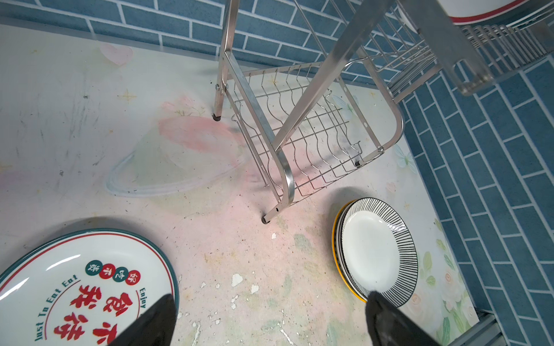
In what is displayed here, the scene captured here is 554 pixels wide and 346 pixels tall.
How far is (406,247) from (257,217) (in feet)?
1.112

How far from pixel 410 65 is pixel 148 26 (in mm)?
758

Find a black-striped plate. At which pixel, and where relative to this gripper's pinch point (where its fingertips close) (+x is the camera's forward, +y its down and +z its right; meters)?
(377,248), offset (0.335, 0.081, 0.237)

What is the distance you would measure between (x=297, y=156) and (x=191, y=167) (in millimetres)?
233

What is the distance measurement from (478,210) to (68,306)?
89.9cm

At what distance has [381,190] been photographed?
52.8cm

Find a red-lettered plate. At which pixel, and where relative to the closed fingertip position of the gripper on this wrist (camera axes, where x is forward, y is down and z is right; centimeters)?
(75, 287), offset (15.5, 7.2, -25.3)

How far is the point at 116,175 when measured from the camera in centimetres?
31.2

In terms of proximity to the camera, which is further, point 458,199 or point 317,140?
point 458,199

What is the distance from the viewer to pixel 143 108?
1.180ft

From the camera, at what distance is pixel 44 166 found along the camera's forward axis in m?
0.282

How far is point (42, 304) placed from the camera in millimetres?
235

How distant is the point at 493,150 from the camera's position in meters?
0.510

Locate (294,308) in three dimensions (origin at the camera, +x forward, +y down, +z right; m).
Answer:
(0.350, 0.208, 0.042)

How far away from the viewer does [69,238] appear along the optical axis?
24.8 cm

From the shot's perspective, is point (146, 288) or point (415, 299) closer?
point (146, 288)

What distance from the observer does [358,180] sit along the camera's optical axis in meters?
0.507

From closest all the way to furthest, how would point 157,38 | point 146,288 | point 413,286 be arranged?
point 146,288 < point 413,286 < point 157,38

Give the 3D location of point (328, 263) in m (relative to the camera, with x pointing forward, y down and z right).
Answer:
(0.402, 0.151, 0.120)
